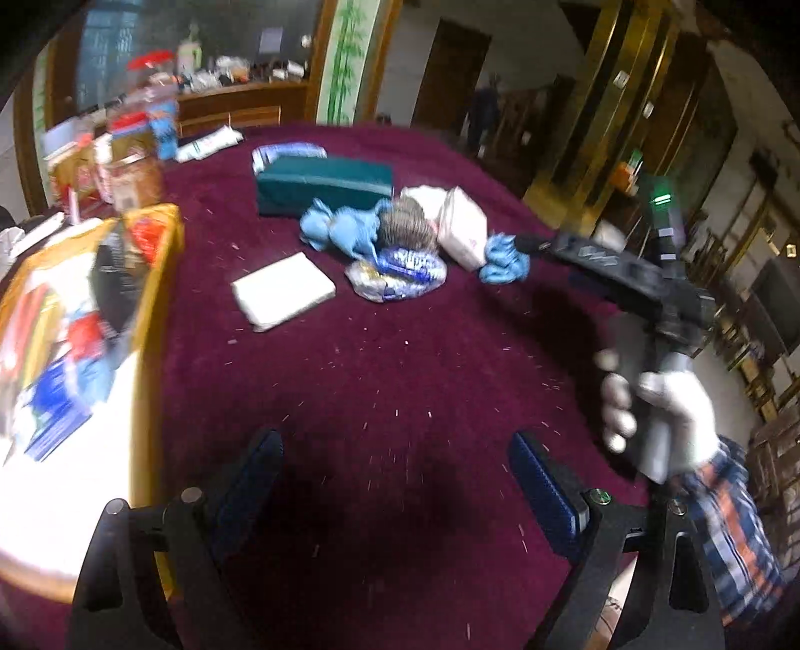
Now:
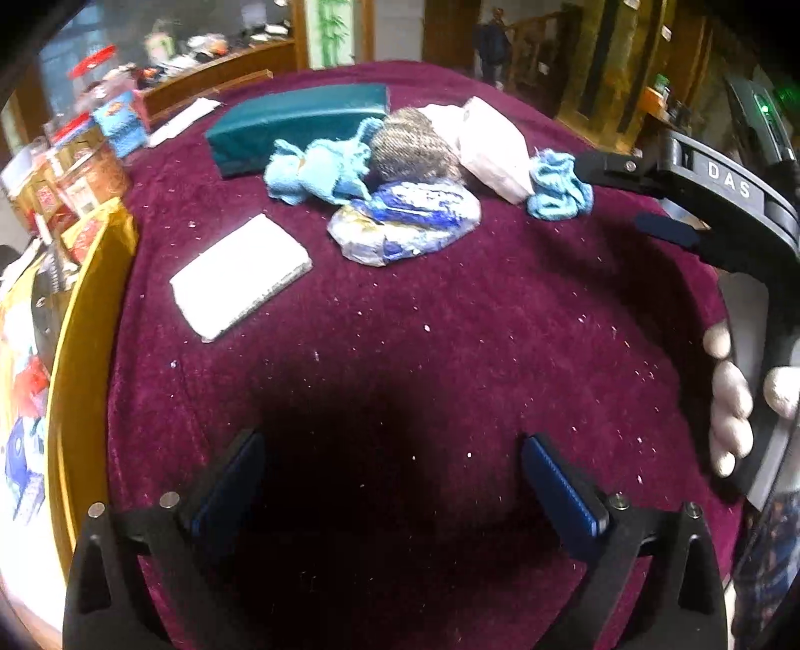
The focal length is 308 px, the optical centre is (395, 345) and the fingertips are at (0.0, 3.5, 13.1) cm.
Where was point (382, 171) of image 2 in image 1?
[386, 238]
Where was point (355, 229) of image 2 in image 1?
[366, 276]
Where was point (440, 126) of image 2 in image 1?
[427, 207]
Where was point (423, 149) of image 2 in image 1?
[416, 230]
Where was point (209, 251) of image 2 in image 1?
[261, 271]
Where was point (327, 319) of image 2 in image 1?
[344, 330]
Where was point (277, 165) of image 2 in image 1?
[313, 219]
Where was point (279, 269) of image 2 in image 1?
[315, 293]
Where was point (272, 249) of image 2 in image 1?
[309, 279]
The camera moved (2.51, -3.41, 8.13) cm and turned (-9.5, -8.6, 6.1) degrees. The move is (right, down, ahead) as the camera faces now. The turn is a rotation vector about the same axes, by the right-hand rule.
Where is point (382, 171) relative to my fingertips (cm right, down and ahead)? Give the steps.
Same point in image 1: (386, 238)
Lens distortion: noticeable, but triangulation still works here
With the camera's turn undone = (386, 238) rotated by (9.5, 8.6, -6.1) degrees = (418, 175)
Parallax in x = 418 − 382 = 36 px
Pixels from centre = 418 − 395 = 23 px
Depth = (focal length × move right − pixels from centre × move ahead) / parallax = (308 × 2.51 − 23 × 8.13) / 36 = (773.08 − 186.99) / 36 = 586.09 / 36 = 16.3 cm
Right of the camera ≈ -0.8 cm
Down from the camera ≈ -10.4 cm
Offset = (right, down, depth) − fingertips = (-0.8, -10.4, 16.3) − (0.0, 3.5, 13.1) = (-0.8, -13.9, 3.2) cm
Between the fingers? no
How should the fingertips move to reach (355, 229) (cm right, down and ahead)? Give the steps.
Same point in image 1: (366, 276)
Lens distortion: small
With the camera's turn undone = (366, 276) rotated by (9.5, 8.6, -6.1) degrees = (402, 221)
Parallax in x = 402 − 355 = 47 px
Pixels from centre = 402 − 395 = 7 px
Depth = (focal length × move right − pixels from centre × move ahead) / parallax = (308 × 2.51 − 7 × 8.13) / 47 = (773.08 − 56.91) / 47 = 716.17 / 47 = 15.2 cm
Right of the camera ≈ -2.1 cm
Down from the camera ≈ -6.0 cm
Offset = (right, down, depth) − fingertips = (-2.1, -6.0, 15.2) − (0.0, 3.5, 13.1) = (-2.1, -9.5, 2.1) cm
Between the fingers? no
